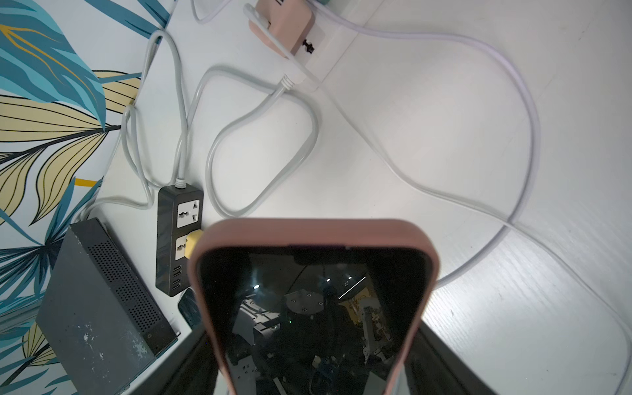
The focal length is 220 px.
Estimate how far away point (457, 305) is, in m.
0.213
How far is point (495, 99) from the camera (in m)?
0.178
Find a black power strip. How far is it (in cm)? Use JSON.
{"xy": [178, 202], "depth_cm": 30.2}
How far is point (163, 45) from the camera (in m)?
0.321
